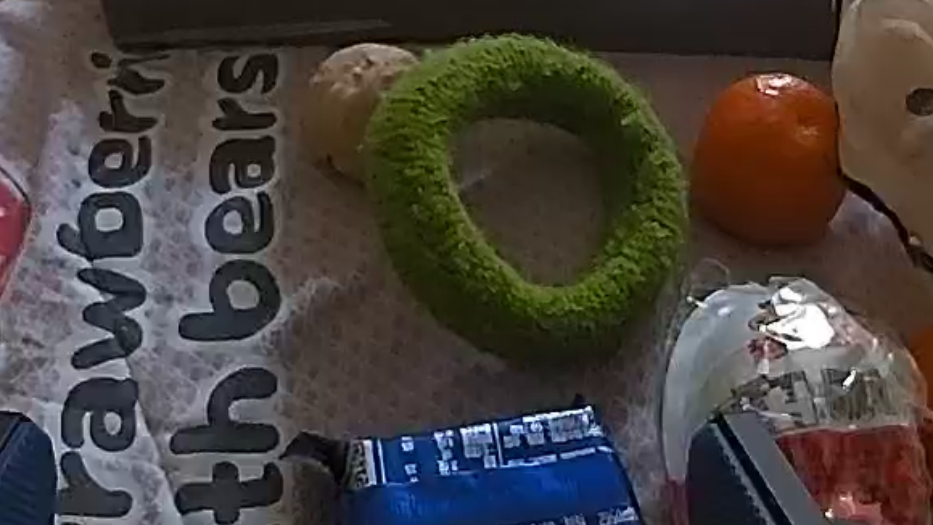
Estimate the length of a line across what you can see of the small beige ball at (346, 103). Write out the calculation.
Real span ~ 3.0 cm
Edges: (320, 160), (375, 44)
Span in the image = sqrt((375 - 320)**2 + (160 - 44)**2) = 128 px
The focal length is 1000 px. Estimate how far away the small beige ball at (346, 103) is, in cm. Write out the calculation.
Depth = focal length * real span / span in the image = 1000 * 3.0 / 128 = 23.4 cm
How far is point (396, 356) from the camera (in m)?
0.209
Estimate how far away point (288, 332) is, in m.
0.212
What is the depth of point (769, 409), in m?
0.155
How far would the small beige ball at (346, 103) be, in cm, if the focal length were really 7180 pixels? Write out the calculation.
Depth = focal length * real span / span in the image = 7180 * 3.0 / 128 = 168.3 cm
